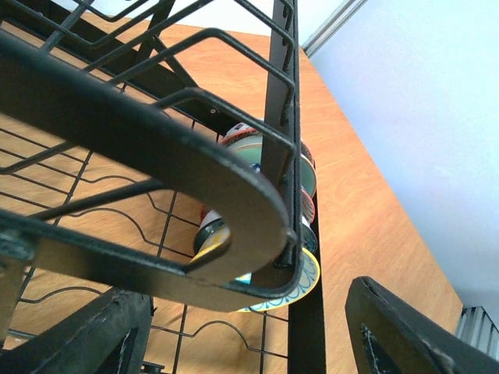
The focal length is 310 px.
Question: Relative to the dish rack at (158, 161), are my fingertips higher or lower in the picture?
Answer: lower

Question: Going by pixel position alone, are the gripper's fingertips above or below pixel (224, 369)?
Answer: above

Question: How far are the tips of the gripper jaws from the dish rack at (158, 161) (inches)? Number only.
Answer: 2.9

